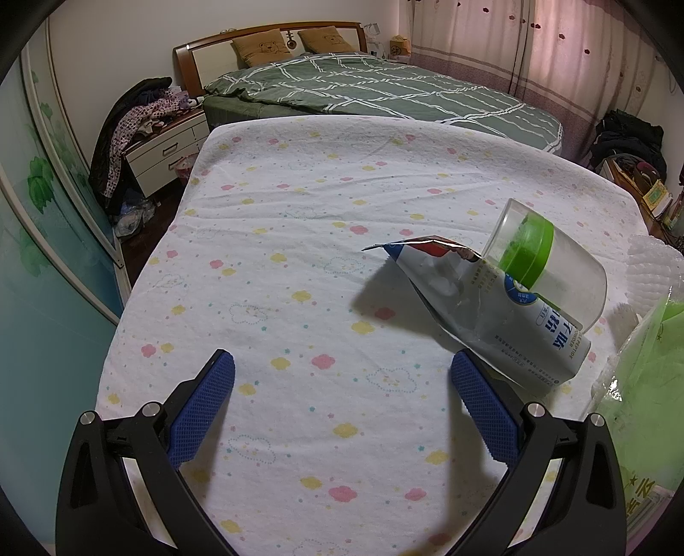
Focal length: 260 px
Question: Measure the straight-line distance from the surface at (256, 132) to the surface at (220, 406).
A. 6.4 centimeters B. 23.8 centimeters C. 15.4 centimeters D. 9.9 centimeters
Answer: B.

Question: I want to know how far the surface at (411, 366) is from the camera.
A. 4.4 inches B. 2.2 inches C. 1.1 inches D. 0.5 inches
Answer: A.

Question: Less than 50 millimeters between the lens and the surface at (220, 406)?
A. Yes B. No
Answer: B.

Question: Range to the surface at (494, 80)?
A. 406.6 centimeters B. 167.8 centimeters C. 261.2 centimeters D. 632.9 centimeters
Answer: B.

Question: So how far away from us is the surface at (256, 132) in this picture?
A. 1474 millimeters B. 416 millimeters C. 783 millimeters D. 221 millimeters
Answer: D.

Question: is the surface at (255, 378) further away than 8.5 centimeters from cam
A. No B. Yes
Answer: B.

